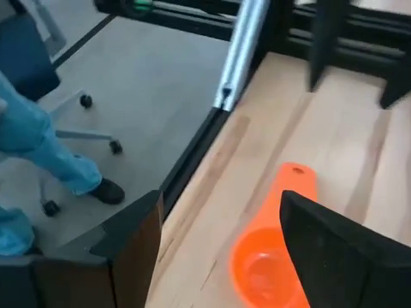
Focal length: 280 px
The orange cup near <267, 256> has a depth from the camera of 20 centimeters.
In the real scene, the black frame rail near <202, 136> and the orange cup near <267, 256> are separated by 13 centimeters, point to point.
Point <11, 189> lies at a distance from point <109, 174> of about 45 centimeters.
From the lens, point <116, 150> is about 123 centimeters away.
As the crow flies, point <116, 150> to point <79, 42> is 96 centimeters.
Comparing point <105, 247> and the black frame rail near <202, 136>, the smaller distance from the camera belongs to point <105, 247>.
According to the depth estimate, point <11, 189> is 118 centimeters from the camera.
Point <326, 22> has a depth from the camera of 15 centimeters.
